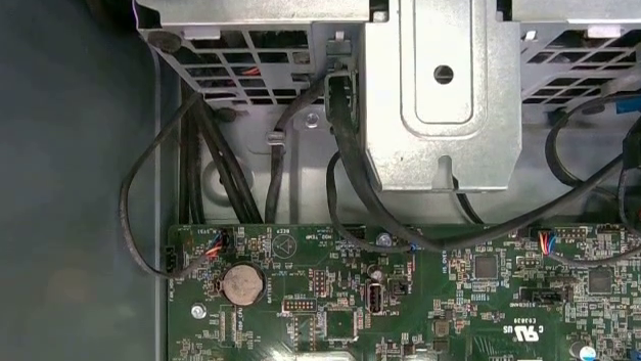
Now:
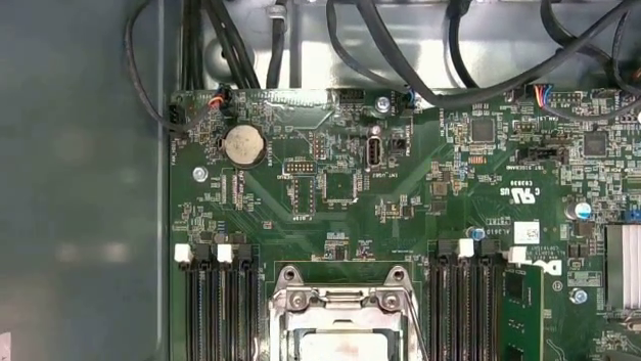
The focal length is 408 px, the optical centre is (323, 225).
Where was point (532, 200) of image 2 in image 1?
[535, 338]
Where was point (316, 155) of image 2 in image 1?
[316, 293]
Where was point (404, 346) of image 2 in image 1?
out of view
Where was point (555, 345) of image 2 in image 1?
out of view
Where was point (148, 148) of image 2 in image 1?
[145, 296]
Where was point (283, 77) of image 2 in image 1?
[282, 200]
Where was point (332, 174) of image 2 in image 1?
[333, 312]
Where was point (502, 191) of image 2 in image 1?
[505, 329]
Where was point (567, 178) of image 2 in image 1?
[572, 315]
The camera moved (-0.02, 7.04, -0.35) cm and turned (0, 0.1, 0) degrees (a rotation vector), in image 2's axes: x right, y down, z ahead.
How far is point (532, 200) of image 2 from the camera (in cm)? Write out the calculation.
In image 1: (535, 338)
Lens distortion: small
With the camera's turn undone = (535, 338) rotated by (0, -0.1, 0) degrees = (534, 338)
Parallax in y = 338 - 200 = 138 px
Pixels from centre = 338 - 225 = 113 px
Depth = (focal length · move down - pixels from centre · move ahead) / parallax = (408 · 7.04 - 113 · (-0.35)) / 138 = (2872.32 - (-39.55)) / 138 = 2911.87 / 138 = 21.1 cm
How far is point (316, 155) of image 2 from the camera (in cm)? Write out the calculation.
In image 1: (316, 293)
Lens distortion: small
With the camera's turn undone = (316, 293) rotated by (0, -0.1, 0) degrees = (315, 293)
Parallax in y = 293 - 155 = 138 px
Pixels from centre = 293 - 225 = 68 px
Depth = (focal length · move down - pixels from centre · move ahead) / parallax = (408 · 7.04 - 68 · (-0.35)) / 138 = (2872.32 - (-23.8)) / 138 = 2896.12 / 138 = 21.0 cm
